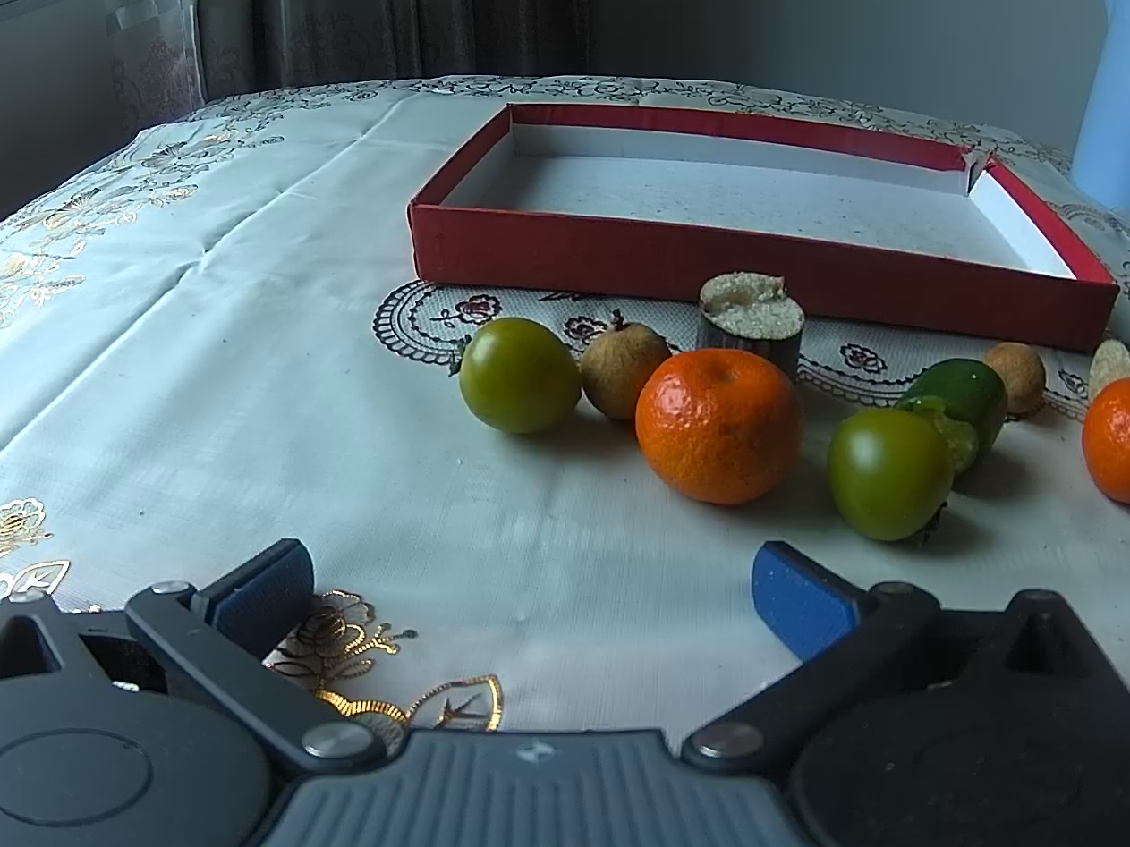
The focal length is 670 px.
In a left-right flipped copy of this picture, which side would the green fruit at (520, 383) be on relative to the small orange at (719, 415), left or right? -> Right
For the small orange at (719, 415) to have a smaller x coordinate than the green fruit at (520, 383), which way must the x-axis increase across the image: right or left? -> Left
